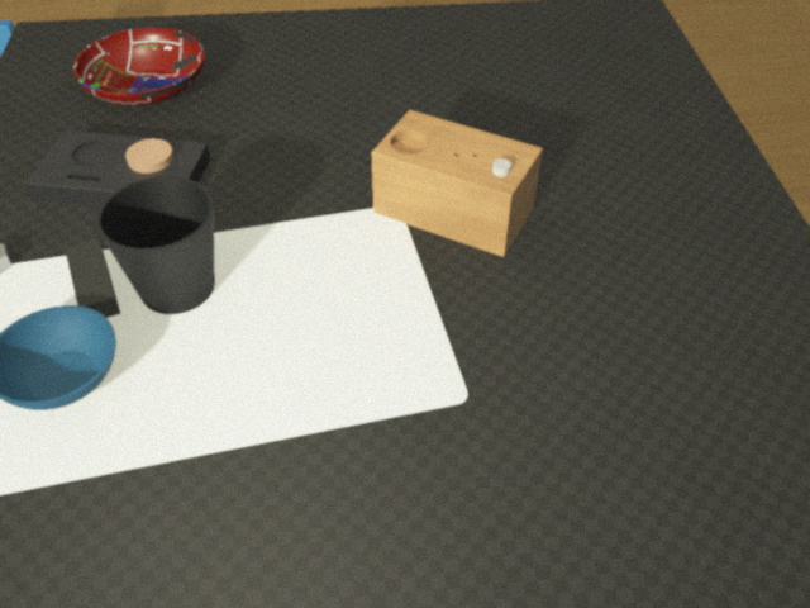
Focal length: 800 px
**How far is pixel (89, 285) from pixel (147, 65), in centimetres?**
around 35.0 cm

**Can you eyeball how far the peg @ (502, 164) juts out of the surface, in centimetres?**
around 0.7 cm

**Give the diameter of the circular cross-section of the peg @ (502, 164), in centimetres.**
around 1.4 cm

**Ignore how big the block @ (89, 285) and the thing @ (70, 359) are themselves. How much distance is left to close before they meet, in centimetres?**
around 1.1 cm

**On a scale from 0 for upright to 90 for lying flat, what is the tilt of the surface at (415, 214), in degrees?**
around 0°

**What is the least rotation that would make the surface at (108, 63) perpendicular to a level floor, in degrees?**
around 50°

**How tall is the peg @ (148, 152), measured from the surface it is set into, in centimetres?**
around 0.8 cm

